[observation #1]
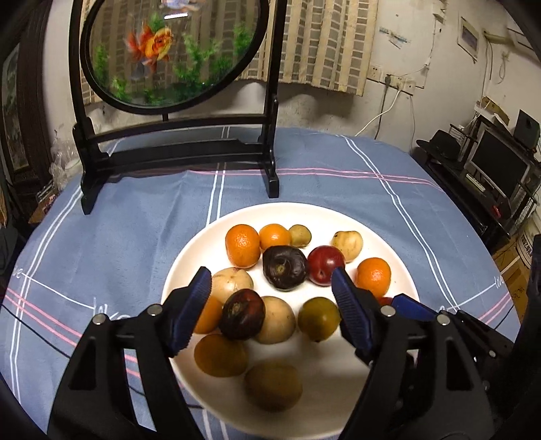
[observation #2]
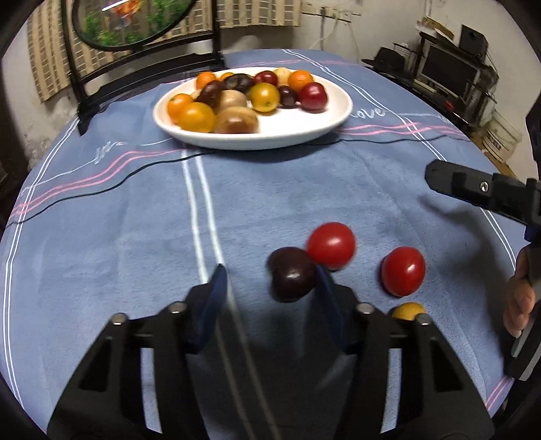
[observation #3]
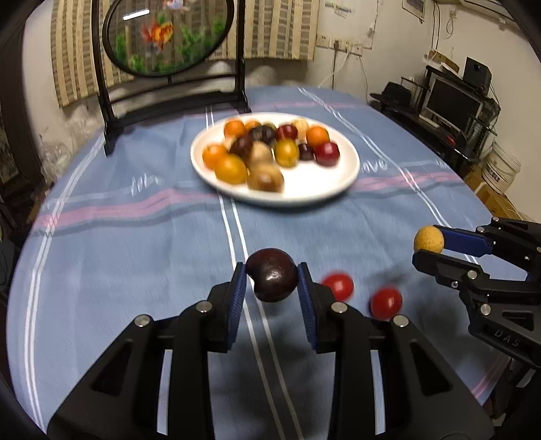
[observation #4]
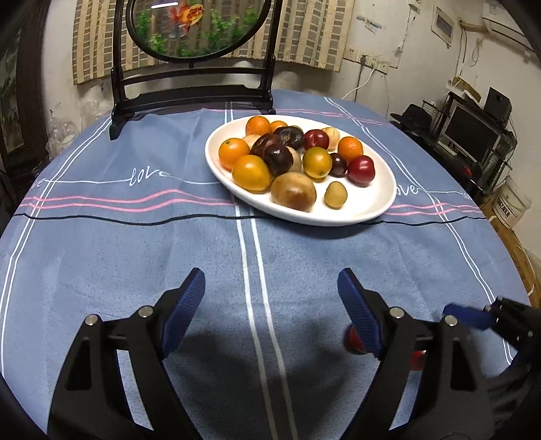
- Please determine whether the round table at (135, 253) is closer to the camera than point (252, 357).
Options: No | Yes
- No
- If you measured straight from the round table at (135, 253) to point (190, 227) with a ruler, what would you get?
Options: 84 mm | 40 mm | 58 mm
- 58 mm
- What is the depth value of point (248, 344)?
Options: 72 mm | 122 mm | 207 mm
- 122 mm
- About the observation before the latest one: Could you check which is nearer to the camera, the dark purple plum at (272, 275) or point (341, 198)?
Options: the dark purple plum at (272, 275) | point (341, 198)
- the dark purple plum at (272, 275)
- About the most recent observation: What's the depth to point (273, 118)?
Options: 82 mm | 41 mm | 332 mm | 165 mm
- 332 mm
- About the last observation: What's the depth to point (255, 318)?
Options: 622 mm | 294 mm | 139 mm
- 139 mm
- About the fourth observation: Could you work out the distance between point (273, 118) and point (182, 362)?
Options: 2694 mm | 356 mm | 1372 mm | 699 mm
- 356 mm
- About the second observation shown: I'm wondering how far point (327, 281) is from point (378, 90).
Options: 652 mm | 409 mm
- 409 mm
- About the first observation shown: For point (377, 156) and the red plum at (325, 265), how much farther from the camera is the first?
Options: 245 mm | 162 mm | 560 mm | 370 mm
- 245 mm
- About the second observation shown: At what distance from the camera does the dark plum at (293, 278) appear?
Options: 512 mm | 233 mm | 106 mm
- 106 mm
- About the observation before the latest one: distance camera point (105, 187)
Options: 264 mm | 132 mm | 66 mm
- 264 mm
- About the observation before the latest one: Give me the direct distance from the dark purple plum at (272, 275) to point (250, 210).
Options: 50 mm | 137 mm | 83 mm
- 137 mm
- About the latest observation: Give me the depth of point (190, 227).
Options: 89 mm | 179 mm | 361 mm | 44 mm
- 179 mm
